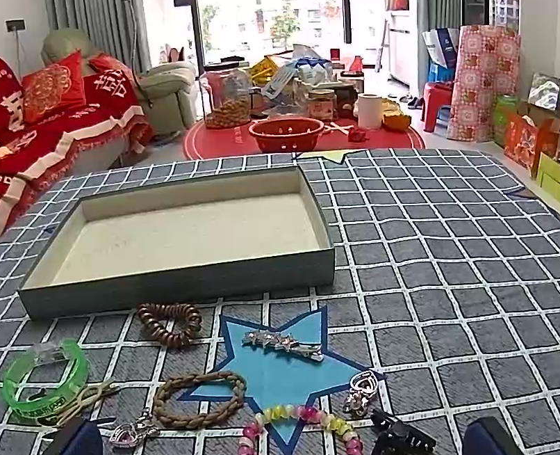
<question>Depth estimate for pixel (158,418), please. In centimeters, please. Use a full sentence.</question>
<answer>The distance between the lens and pixel (158,418) is 24.7 centimeters.</answer>
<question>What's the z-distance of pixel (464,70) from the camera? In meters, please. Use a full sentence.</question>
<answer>In this image, the depth of pixel (464,70) is roughly 2.424 meters.</answer>
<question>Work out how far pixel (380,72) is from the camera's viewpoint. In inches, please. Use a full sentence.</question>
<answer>From the lens, pixel (380,72) is about 186.0 inches away.</answer>
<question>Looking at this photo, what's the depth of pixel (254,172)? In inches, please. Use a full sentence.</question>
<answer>The depth of pixel (254,172) is 21.0 inches.</answer>
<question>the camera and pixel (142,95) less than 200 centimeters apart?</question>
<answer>No</answer>
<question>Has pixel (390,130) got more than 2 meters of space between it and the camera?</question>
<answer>No</answer>
